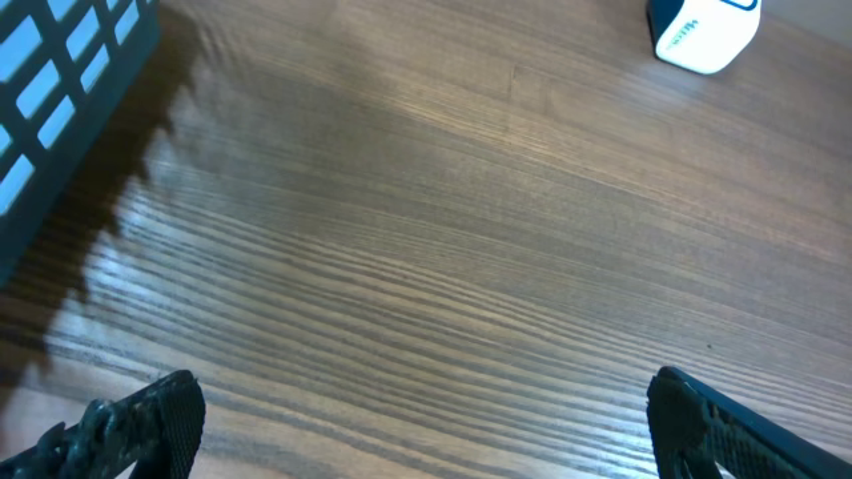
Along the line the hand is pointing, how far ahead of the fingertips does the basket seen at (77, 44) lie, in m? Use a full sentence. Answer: Counting only the direction the gripper points, the basket seen at (77, 44) is ahead of the jaw tips by 0.143 m.
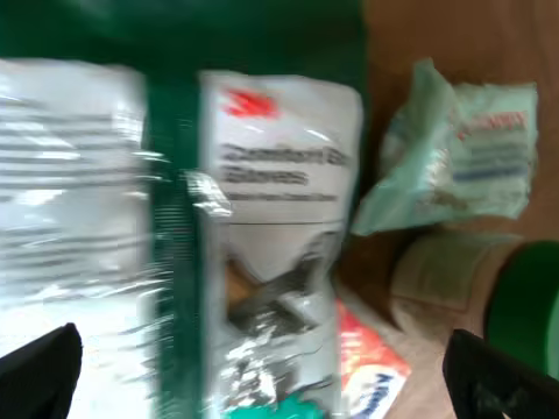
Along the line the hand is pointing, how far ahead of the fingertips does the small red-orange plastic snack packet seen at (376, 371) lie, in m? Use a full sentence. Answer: Counting only the direction the gripper points, the small red-orange plastic snack packet seen at (376, 371) is ahead of the jaw tips by 0.069 m.
